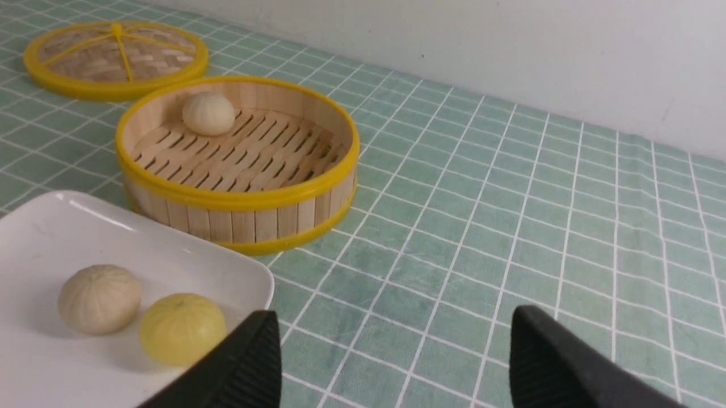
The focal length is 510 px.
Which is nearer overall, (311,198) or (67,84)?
(311,198)

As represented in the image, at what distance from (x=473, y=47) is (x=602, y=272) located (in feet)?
1.271

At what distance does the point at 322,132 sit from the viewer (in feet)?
1.860

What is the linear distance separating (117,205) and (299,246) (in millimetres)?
158

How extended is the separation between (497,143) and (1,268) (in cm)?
53.6

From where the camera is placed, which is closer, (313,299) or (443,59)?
(313,299)

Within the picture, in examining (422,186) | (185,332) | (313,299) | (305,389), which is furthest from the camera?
(422,186)

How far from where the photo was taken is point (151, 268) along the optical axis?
1.372 ft

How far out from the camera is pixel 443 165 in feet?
1.994

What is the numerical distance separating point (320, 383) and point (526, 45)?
1.801ft

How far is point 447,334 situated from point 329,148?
0.242m

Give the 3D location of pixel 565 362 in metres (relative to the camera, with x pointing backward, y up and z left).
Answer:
(-0.089, -0.026, -0.033)

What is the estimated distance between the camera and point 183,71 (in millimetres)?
672

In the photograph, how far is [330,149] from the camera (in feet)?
1.787

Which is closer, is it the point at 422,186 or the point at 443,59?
the point at 422,186

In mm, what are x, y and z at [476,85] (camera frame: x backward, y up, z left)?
(-766, 191, -152)

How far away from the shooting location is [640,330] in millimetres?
441

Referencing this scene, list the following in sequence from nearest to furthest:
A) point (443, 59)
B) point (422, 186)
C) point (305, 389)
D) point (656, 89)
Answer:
point (305, 389), point (422, 186), point (656, 89), point (443, 59)

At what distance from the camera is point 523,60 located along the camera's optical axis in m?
0.721

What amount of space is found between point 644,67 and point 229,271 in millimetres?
582

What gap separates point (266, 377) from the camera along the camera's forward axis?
0.342 ft

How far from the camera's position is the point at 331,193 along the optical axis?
460 millimetres

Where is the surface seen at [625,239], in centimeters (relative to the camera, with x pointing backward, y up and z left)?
(-53.7, -2.8, -26.2)
